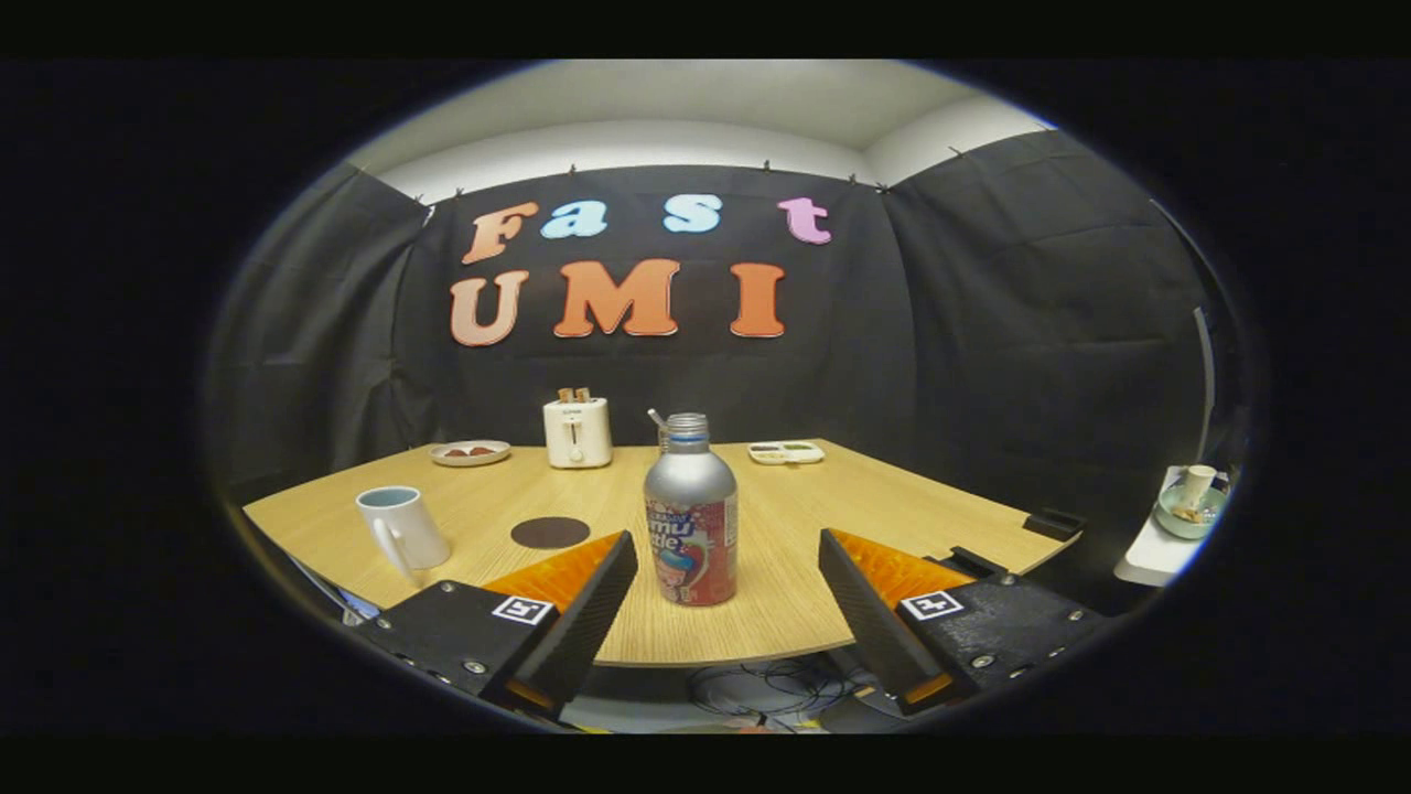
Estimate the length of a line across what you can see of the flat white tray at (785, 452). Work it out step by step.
Real size: about 16.9 cm
Opposite edges: (747, 453), (824, 453)
Size in the image = 824 - 747 = 77 px
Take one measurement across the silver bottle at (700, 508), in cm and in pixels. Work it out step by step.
Real size: about 6.4 cm
Opposite edges: (646, 508), (736, 508)
Size in the image = 736 - 646 = 90 px
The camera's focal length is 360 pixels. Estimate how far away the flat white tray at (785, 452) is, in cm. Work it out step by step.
Distance = focal length * real size / size in the image = 360 * 16.9 / 77 = 79.0 cm
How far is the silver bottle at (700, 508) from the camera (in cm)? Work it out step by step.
Distance = focal length * real size / size in the image = 360 * 6.4 / 90 = 25.6 cm
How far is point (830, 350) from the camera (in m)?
1.028
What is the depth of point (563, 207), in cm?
85.7
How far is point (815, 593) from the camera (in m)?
0.272
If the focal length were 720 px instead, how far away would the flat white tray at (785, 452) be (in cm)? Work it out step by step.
Distance = focal length * real size / size in the image = 720 * 16.9 / 77 = 158.0 cm
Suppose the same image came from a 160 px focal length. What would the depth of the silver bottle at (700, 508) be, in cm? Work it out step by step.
Distance = focal length * real size / size in the image = 160 * 6.4 / 90 = 11.4 cm
